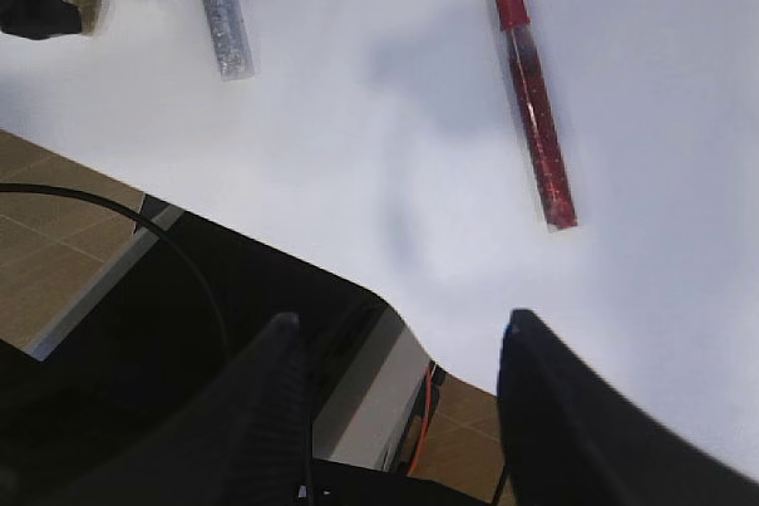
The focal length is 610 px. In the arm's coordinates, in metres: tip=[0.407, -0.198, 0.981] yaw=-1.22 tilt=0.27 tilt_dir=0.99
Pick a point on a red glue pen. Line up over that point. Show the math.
Red glue pen: pixel (533, 98)
Where the gripper would land: (452, 170)
Gap right in the picture ≈ 0.037 m
Gap up in the picture ≈ 0.035 m
Picture right, in the arm's axes = (cos(yaw), sin(yaw)) = (cos(-1.22), sin(-1.22)) = (0.344, -0.939)
Picture up, in the arm's axes = (-sin(yaw), cos(yaw)) = (0.939, 0.344)
Move = gap right · picture right + gap up · picture up = 0.037 · (0.344, -0.939) + 0.035 · (0.939, 0.344) = (0.046, -0.023) m
New position = tip + move = (0.407, -0.198) + (0.046, -0.023) = (0.453, -0.221) m
Length of the move = √(0.046² + (-0.023)²) = 0.051 m
Lined up to begin with (within 0.02 m)? 0.051 ≥ 0.02, so no
